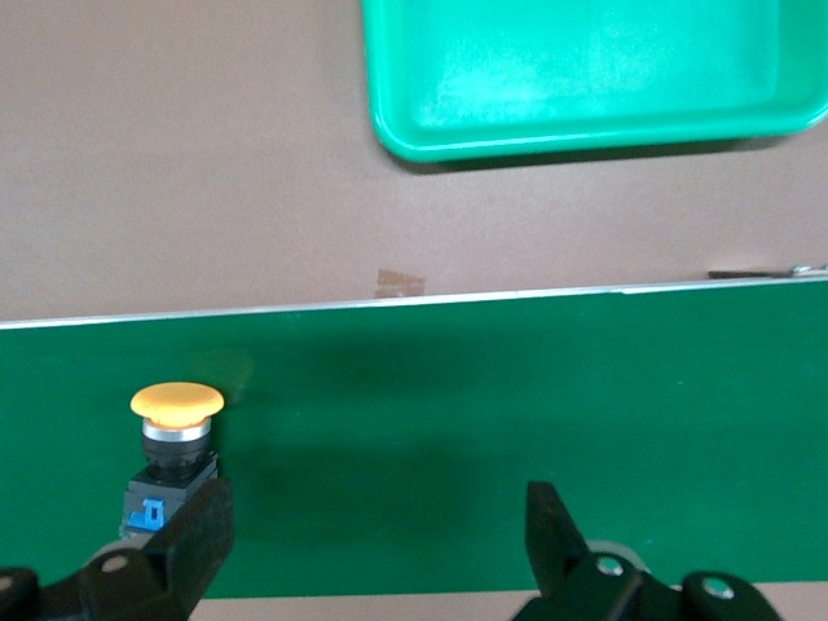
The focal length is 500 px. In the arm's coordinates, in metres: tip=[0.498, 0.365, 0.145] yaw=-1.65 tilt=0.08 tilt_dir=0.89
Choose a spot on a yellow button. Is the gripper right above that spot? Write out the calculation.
Yellow button: at (175, 439)
Going straight down, the gripper lands at: (404, 422)
Offset right in the image ≈ -0.103 m
Offset up in the image ≈ -0.002 m
Image right, in the arm's axes = (cos(yaw), sin(yaw)) = (cos(-1.65), sin(-1.65)) = (-0.079, -0.997)
Image up, in the arm's axes = (-sin(yaw), cos(yaw)) = (0.997, -0.079)
Move = offset right * image right + offset up * image up = -0.103 * (-0.079, -0.997) + (-0.002) * (0.997, -0.079) = (0.006, 0.103) m
New position = tip + move = (0.498, 0.365) + (0.006, 0.103) = (0.504, 0.468) m
Distance to move = sqrt(0.006^2 + 0.103^2) = 0.103 m
Lined up (within 0.02 m)? 0.103 >= 0.02, so no
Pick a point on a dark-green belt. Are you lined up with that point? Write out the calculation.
Dark-green belt: at (518, 390)
Going straight down, the gripper lands at: (404, 422)
Offset right in the image ≈ 0.055 m
Offset up in the image ≈ 0.016 m
Image right, in the arm's axes = (cos(yaw), sin(yaw)) = (cos(-1.65), sin(-1.65)) = (-0.079, -0.997)
Image up, in the arm's axes = (-sin(yaw), cos(yaw)) = (0.997, -0.079)
Move = offset right * image right + offset up * image up = 0.055 * (-0.079, -0.997) + 0.016 * (0.997, -0.079) = (0.012, -0.056) m
New position = tip + move = (0.498, 0.365) + (0.012, -0.056) = (0.510, 0.309) m
Distance to move = sqrt(0.012^2 + (-0.056)^2) = 0.057 m
Lined up (within 0.02 m)? 0.057 >= 0.02, so no
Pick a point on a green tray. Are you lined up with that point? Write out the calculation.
Green tray: at (518, 145)
Going straight down, the gripper lands at: (404, 422)
Offset right in the image ≈ 0.060 m
Offset up in the image ≈ 0.142 m
Image right, in the arm's axes = (cos(yaw), sin(yaw)) = (cos(-1.65), sin(-1.65)) = (-0.079, -0.997)
Image up, in the arm's axes = (-sin(yaw), cos(yaw)) = (0.997, -0.079)
Move = offset right * image right + offset up * image up = 0.060 * (-0.079, -0.997) + 0.142 * (0.997, -0.079) = (0.137, -0.071) m
New position = tip + move = (0.498, 0.365) + (0.137, -0.071) = (0.635, 0.294) m
Distance to move = sqrt(0.137^2 + (-0.071)^2) = 0.154 m
Lined up (within 0.02 m)? 0.154 >= 0.02, so no
